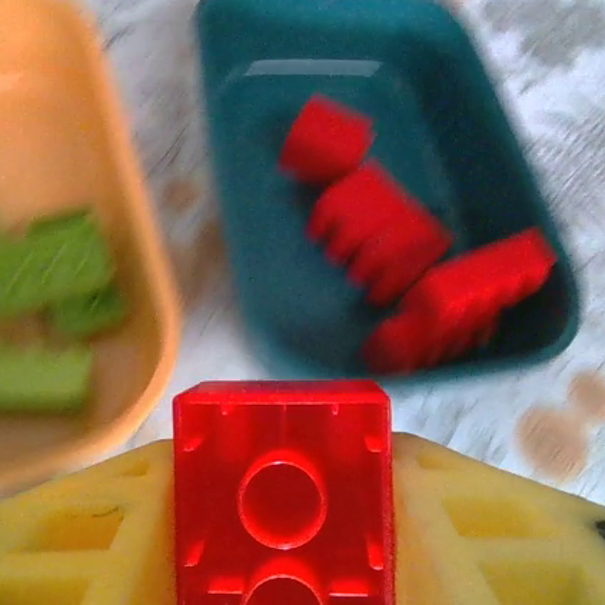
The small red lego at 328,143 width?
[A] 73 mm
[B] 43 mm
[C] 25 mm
B
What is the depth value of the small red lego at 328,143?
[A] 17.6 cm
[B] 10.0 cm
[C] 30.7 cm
C
